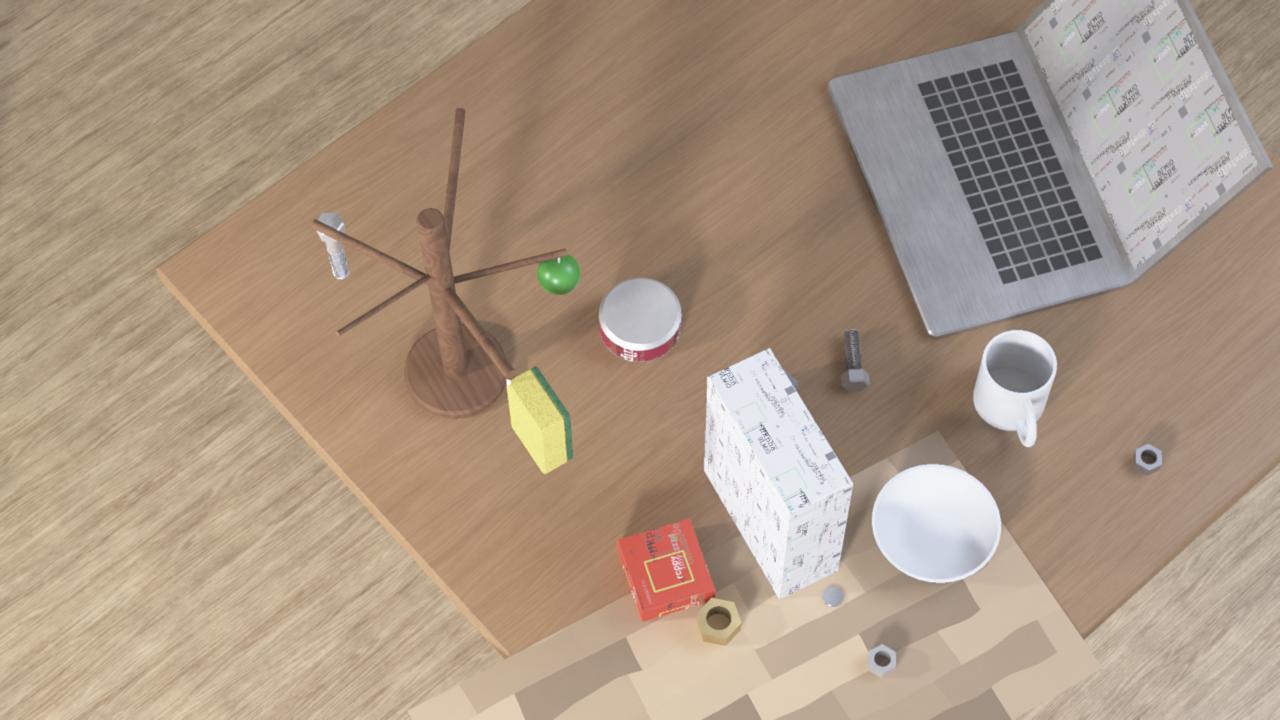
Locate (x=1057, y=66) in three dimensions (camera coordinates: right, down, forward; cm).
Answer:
(45.3, -31.9, 252.2)

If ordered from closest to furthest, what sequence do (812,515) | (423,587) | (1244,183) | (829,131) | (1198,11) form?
(812,515)
(1244,183)
(829,131)
(423,587)
(1198,11)

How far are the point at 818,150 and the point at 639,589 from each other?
0.557 metres

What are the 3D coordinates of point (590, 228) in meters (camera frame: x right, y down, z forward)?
(-0.053, -0.140, 2.476)

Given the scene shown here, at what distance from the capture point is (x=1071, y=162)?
2.495m

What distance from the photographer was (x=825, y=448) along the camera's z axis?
2.123m

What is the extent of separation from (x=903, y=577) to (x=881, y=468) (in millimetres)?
119

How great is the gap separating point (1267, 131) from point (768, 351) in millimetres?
1506

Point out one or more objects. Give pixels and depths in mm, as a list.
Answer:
- coin [833,596]: 2276 mm
- ball [559,275]: 2242 mm

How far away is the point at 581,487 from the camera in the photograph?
2336 mm

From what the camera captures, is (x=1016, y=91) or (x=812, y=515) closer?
(x=812, y=515)

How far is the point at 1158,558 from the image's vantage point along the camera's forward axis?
229.5cm

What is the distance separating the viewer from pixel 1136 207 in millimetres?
2423

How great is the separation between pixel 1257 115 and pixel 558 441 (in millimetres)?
1641

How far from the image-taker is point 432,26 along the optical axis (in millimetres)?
3504

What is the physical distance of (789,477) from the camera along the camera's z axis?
211.0 cm

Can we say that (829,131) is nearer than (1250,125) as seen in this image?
No

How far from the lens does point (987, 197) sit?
247.4 cm
